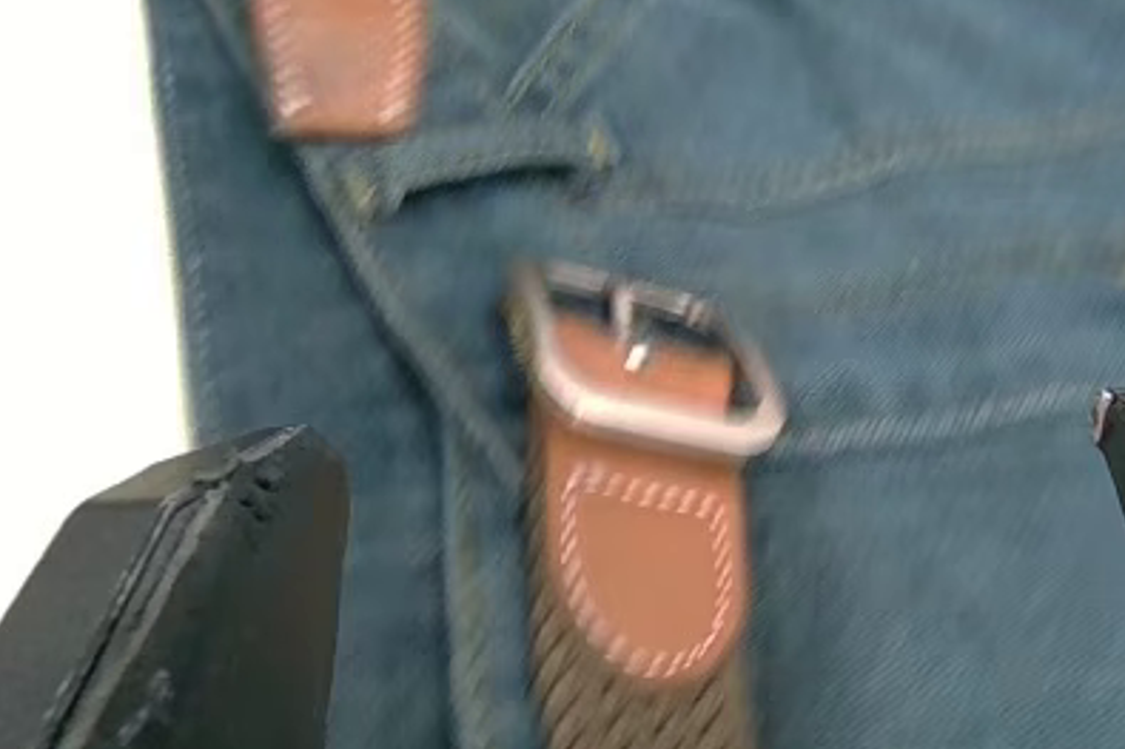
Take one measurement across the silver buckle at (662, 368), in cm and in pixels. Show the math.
Physical span ≈ 4.3 cm
Edge pixels: (519, 332), (782, 398)
Apparent span = sqrt((782 - 519)^2 + (398 - 332)^2) = 271 px
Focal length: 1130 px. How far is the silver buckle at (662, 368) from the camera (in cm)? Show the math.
Depth = focal length * physical span / apparent span = 1130 * 4.3 / 271 = 17.9 cm
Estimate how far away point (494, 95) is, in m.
0.236
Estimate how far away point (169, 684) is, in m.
0.063
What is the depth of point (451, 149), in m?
0.219
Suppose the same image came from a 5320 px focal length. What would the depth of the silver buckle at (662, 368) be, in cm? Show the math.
Depth = focal length * physical span / apparent span = 5320 * 4.3 / 271 = 84.4 cm
